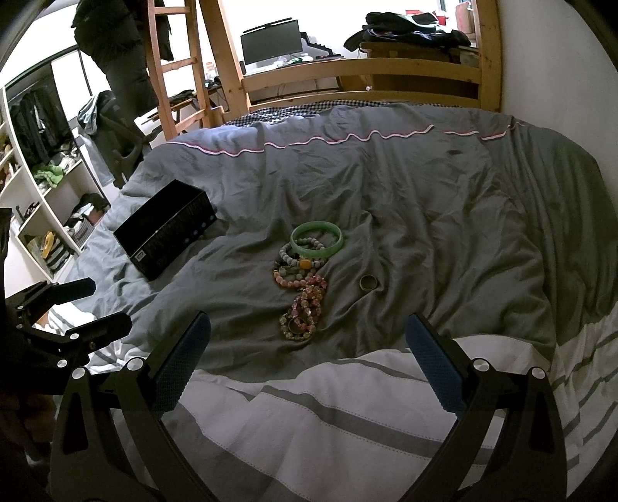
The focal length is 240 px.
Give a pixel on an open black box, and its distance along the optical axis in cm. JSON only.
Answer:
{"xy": [166, 228], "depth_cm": 33.5}

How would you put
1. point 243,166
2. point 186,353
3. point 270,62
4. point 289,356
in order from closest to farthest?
point 186,353, point 289,356, point 243,166, point 270,62

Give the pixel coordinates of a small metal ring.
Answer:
(368, 282)

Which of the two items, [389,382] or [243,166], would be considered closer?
[389,382]

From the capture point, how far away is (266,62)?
1561 millimetres

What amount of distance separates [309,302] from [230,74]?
1.029 metres

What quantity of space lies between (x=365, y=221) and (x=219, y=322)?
235mm

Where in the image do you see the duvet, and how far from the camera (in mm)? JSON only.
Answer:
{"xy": [425, 193], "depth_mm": 328}

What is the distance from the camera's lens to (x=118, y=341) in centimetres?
24.3

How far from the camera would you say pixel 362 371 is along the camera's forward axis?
0.456 ft

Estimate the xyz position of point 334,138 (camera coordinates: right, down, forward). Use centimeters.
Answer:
(5.8, -26.0, 51.0)

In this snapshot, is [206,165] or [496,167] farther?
[206,165]

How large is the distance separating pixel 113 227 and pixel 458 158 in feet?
2.314

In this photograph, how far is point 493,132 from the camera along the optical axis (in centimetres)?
40.6

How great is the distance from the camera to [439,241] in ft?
0.900

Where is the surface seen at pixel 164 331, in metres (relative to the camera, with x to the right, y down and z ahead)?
(-0.186, 0.105, 0.255)

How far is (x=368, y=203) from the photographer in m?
0.352

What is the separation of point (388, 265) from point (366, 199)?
0.413ft

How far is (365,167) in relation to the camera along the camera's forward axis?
15.69 inches

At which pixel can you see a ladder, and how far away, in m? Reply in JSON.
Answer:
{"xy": [178, 64], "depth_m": 0.623}

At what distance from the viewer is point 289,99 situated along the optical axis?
0.867 m

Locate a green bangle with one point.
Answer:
(317, 239)
